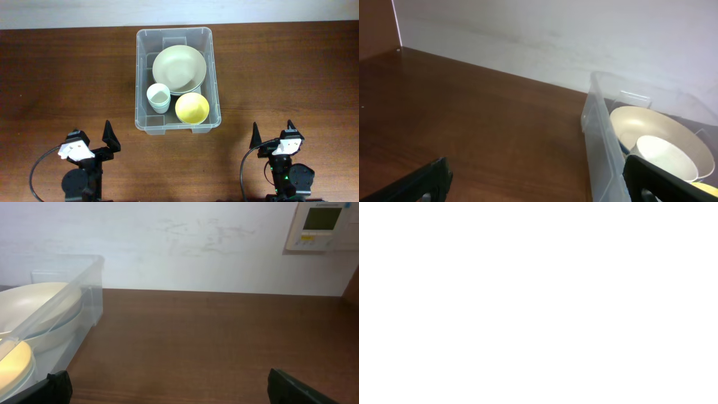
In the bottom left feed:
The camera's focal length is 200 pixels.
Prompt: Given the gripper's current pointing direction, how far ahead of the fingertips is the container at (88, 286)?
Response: approx. 27.9 cm

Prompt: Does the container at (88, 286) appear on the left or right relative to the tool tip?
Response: left

